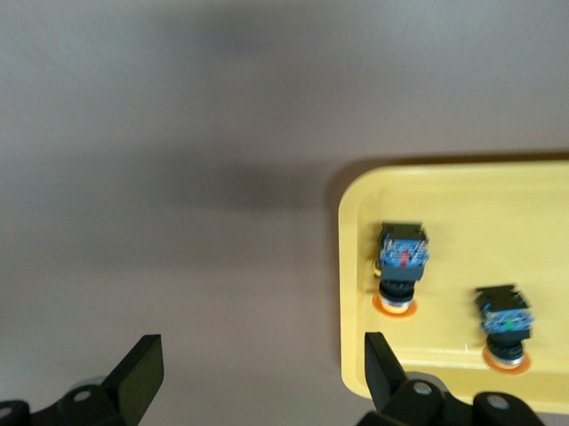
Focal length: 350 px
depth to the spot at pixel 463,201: 26.9 cm
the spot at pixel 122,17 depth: 23.5 cm
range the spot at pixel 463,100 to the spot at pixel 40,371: 60.0 cm
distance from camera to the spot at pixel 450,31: 21.4 cm
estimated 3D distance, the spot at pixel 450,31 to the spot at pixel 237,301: 29.3 cm
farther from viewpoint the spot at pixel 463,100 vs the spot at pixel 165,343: the spot at pixel 165,343
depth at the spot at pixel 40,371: 47.4 cm
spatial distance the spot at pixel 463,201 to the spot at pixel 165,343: 35.4 cm
